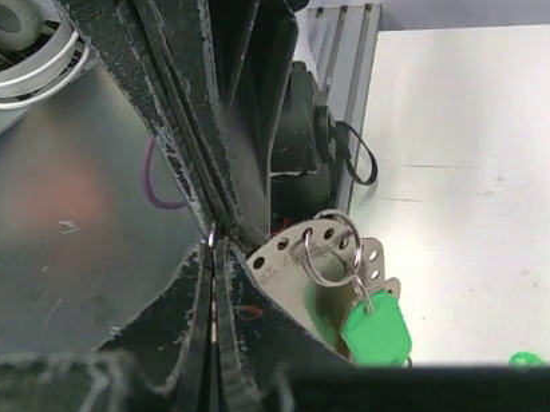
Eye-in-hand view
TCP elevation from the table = 29.6 centimetres
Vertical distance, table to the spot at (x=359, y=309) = 26.4 centimetres
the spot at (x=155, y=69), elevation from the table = 33.2 centimetres
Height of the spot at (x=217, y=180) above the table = 30.8 centimetres
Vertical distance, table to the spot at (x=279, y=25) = 31.1 centimetres
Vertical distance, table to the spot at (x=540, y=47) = 0.0 centimetres
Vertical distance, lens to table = 41.5 centimetres
